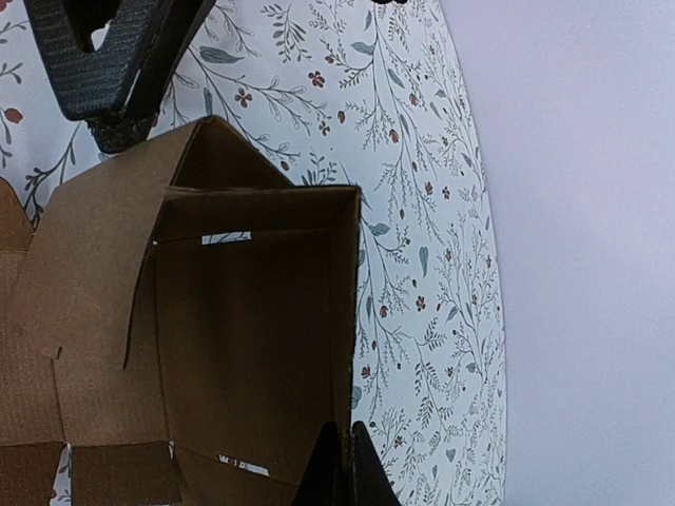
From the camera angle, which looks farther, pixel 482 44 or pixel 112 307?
pixel 482 44

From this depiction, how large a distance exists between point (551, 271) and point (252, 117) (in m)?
0.457

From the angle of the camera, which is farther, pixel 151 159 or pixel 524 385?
pixel 524 385

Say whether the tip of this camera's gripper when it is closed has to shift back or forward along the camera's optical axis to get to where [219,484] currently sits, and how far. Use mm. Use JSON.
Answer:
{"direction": "forward", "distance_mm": 50}

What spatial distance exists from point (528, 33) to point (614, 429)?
0.628 metres

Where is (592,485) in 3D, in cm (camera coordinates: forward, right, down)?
(42.5, 44.2, 41.0)

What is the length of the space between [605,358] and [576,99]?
378 millimetres

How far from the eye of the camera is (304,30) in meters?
0.273

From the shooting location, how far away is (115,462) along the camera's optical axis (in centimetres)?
13.8

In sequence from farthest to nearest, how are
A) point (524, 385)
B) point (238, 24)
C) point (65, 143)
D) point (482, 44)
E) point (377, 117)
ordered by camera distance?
point (524, 385)
point (482, 44)
point (377, 117)
point (238, 24)
point (65, 143)

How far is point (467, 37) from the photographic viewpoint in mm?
484

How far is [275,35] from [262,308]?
22.8cm

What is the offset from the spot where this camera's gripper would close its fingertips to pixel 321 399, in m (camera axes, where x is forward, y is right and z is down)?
(0.024, -0.007, -0.002)

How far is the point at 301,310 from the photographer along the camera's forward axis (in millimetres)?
126

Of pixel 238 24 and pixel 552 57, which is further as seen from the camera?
pixel 552 57

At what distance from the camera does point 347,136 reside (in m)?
0.300

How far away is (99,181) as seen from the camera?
0.089 m

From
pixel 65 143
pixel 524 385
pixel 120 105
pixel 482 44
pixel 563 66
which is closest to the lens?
pixel 120 105

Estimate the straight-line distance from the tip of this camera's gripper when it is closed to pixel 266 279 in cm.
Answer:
6.7

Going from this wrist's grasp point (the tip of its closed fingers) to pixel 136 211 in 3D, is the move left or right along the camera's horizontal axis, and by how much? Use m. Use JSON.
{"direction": "left", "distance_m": 0.047}

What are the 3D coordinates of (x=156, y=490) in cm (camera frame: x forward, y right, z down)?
(14.0, -9.4, 12.3)

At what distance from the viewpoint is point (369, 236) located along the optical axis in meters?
0.309

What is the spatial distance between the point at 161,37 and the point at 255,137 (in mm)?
140

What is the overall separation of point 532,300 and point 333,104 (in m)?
0.414

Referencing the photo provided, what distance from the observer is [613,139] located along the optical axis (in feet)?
1.225

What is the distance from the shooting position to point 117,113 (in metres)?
0.067

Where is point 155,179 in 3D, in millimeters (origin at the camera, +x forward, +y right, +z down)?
(74, -42, -16)
